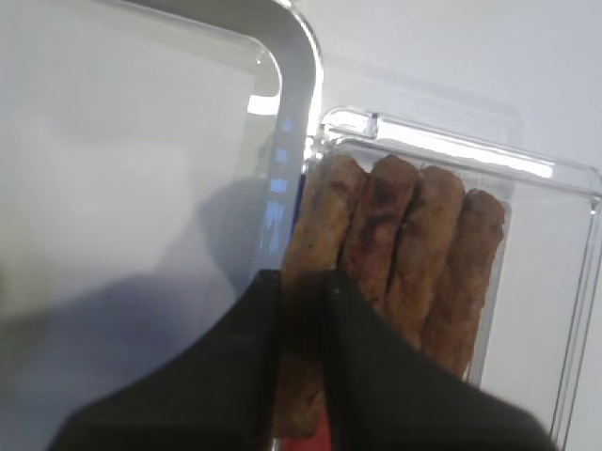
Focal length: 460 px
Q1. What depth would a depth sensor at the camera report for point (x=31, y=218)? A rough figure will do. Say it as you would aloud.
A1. Eighteen centimetres

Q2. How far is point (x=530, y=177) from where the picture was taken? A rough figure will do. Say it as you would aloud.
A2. Twenty-one centimetres

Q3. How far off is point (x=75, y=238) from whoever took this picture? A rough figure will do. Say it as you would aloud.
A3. Eighteen centimetres

